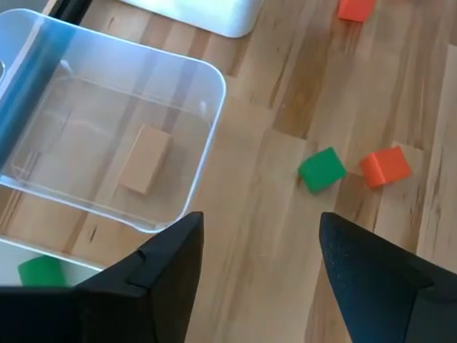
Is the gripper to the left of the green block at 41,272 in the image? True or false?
False
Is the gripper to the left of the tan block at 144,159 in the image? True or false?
False
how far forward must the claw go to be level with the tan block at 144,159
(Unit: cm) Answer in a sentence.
Depth-wise, along the approach, the tan block at 144,159 lies in front of the fingers by 18.0cm.
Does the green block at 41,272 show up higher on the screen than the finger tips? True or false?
False.
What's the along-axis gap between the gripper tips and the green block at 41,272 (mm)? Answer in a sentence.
The along-axis distance from the fingertips to the green block at 41,272 works out to 107mm.
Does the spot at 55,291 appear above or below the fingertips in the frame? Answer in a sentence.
The spot at 55,291 appears below the fingertips in the frame.
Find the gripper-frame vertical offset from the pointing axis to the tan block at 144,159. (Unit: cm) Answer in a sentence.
For the arm to point straight at the tan block at 144,159, its up/down shift in the tool frame is 3.0cm down.
